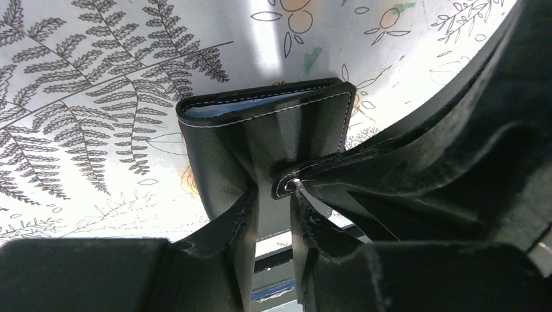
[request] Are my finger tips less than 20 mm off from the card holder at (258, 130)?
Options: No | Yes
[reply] No
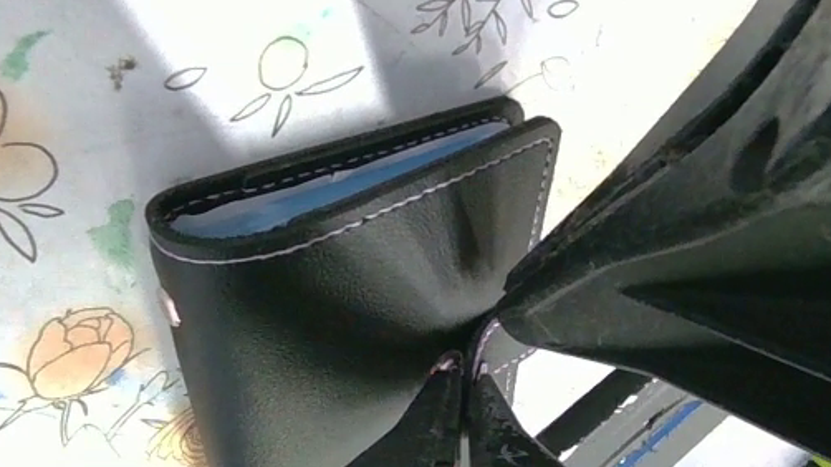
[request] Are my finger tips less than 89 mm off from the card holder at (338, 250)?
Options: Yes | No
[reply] Yes
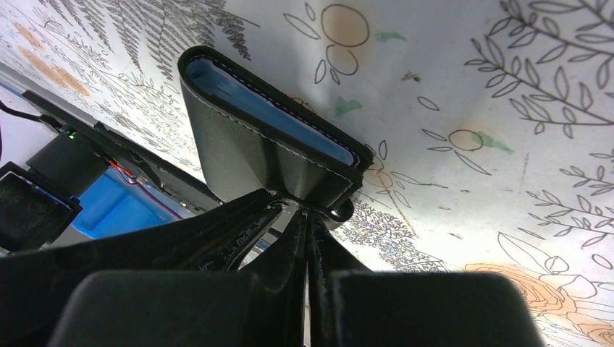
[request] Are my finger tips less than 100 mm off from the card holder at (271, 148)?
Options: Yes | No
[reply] Yes
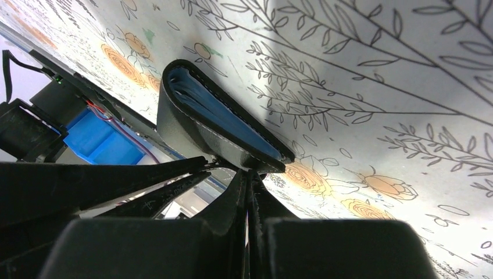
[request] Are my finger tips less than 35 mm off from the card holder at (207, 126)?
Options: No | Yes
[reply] No
